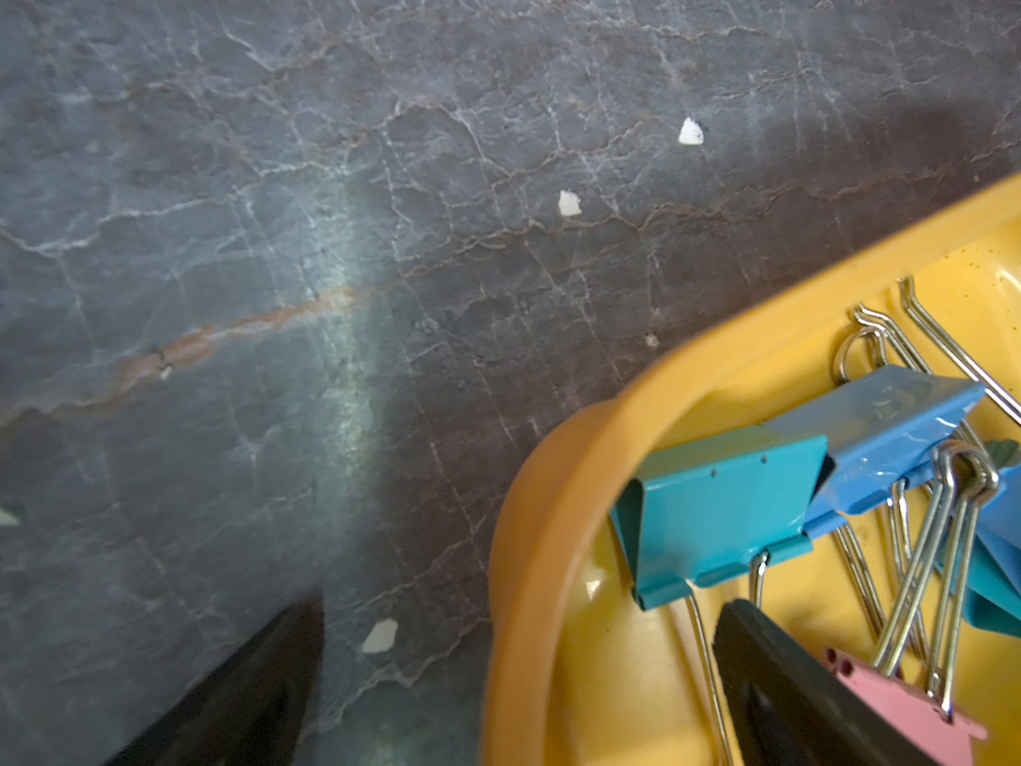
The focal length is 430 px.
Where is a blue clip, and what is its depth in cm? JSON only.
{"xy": [715, 498], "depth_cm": 9.8}
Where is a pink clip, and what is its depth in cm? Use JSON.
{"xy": [944, 738], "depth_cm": 10.7}
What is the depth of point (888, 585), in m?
0.136
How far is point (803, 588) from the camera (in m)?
0.128
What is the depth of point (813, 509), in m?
0.111
